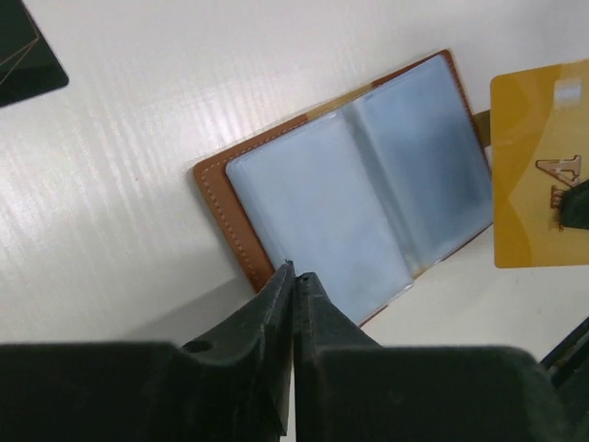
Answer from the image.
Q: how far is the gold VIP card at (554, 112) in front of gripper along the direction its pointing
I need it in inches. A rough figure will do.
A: about 2 in
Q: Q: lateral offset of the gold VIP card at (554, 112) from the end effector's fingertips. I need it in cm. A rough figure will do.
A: 10 cm to the right
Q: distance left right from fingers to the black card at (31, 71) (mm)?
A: 88 mm to the left
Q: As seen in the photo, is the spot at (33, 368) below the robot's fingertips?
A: yes
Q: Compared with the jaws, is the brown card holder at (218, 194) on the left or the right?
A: left
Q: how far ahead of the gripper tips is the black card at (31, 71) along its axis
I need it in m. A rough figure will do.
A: about 0.04 m
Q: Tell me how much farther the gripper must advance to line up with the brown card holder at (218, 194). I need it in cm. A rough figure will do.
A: about 3 cm
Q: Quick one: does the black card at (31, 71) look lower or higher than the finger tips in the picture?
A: higher
